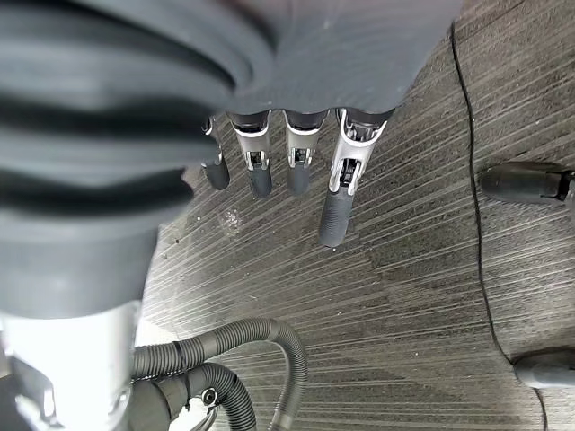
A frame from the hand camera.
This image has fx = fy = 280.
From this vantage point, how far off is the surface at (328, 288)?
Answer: 0.718 m.
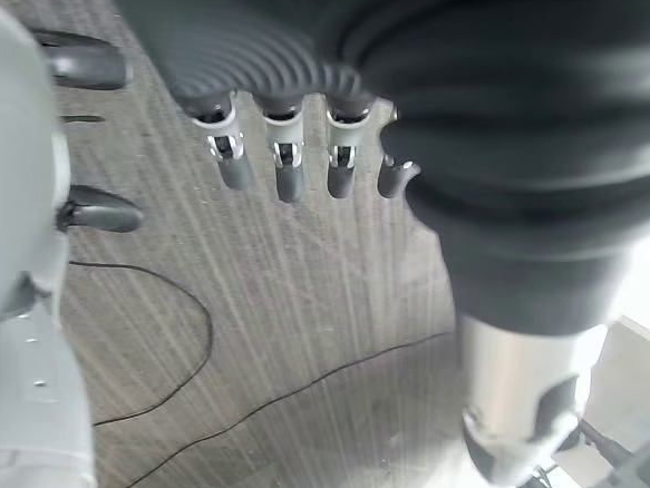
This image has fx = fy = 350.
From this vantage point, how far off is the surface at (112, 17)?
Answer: 0.538 m.
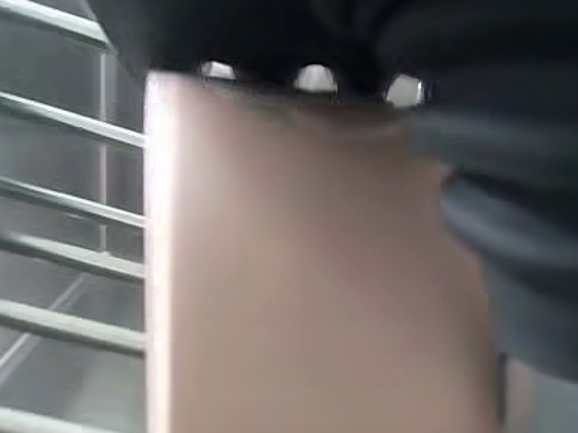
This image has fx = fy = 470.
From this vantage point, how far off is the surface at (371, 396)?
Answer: 0.071 m.
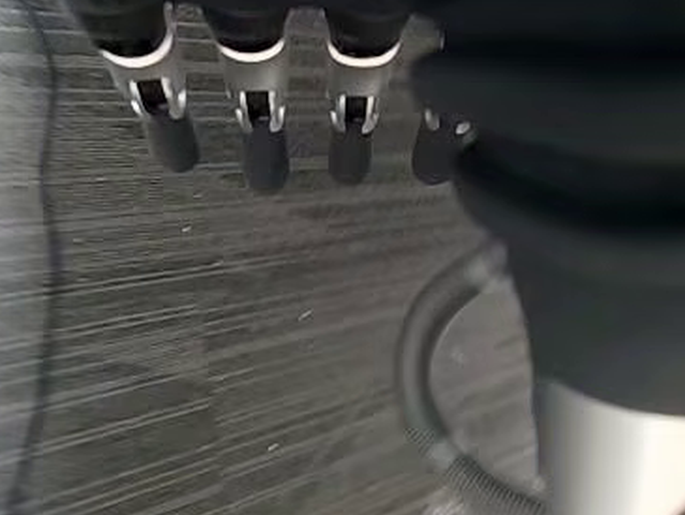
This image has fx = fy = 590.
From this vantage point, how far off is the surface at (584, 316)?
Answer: 0.082 m.
